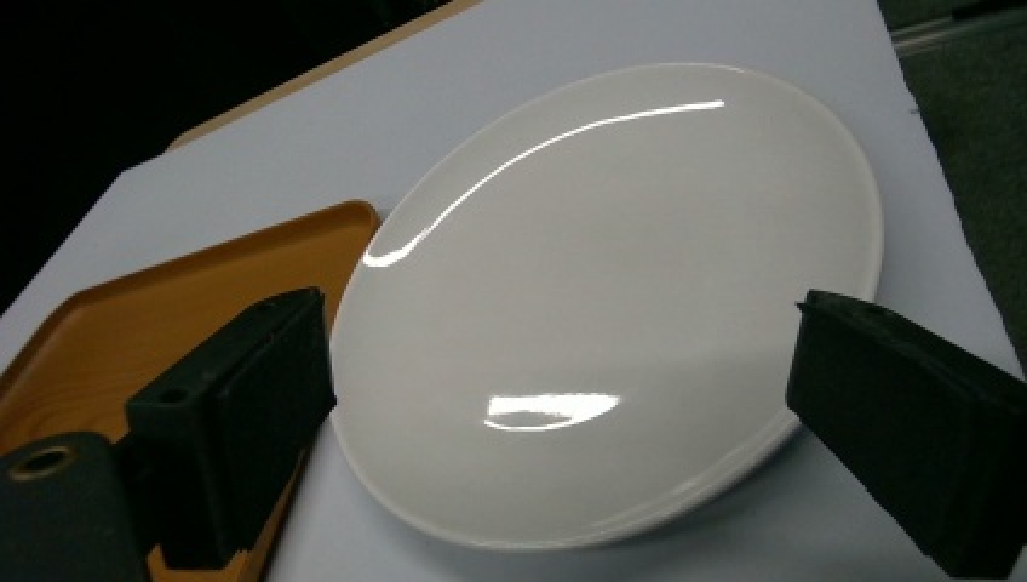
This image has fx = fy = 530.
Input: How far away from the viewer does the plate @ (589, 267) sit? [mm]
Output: ~197 millimeters
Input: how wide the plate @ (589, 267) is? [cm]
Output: ~19 centimeters
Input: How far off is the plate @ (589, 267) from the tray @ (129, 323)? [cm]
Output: ~36 centimeters
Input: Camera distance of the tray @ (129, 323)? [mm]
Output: ~380 millimeters
